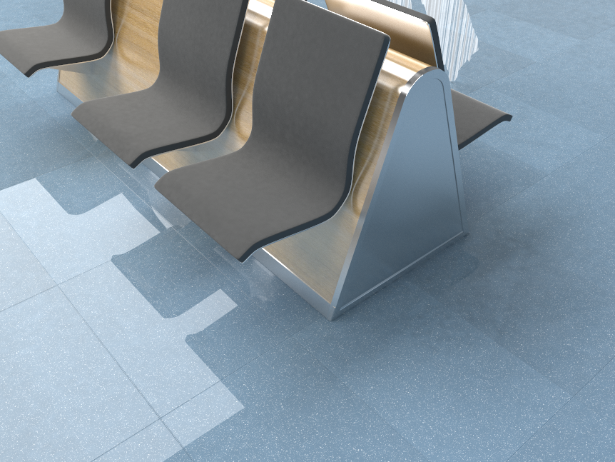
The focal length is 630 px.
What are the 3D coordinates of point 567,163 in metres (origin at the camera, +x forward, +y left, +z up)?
(2.89, -1.19, 0.31)

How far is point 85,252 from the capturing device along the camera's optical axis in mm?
2430

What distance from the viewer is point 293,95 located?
2038mm

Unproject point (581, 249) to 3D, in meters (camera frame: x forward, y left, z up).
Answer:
(2.41, -1.05, -0.07)

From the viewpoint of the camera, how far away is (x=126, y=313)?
217cm

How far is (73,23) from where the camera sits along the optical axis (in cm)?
317

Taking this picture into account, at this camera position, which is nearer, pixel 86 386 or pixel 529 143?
pixel 86 386

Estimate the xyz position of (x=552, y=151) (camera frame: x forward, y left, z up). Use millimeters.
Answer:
(2973, -1154, 376)

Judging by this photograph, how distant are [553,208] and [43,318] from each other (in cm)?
201

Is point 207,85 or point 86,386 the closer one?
point 86,386

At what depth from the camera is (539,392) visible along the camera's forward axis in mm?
1897

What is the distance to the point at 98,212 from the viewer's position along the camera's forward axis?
2630mm

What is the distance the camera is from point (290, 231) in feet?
6.22

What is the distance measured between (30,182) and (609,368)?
7.92ft

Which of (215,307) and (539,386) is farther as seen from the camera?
(215,307)

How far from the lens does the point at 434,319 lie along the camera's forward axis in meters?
2.14

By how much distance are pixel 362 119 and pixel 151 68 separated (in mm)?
1294

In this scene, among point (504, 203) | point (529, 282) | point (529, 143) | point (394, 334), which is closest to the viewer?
point (394, 334)

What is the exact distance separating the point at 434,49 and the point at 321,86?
360 mm

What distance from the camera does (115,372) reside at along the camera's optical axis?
77.8 inches

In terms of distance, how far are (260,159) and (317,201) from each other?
315mm

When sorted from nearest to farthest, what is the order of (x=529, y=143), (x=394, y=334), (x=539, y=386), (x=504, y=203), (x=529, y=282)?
1. (x=539, y=386)
2. (x=394, y=334)
3. (x=529, y=282)
4. (x=504, y=203)
5. (x=529, y=143)

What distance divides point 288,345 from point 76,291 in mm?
805
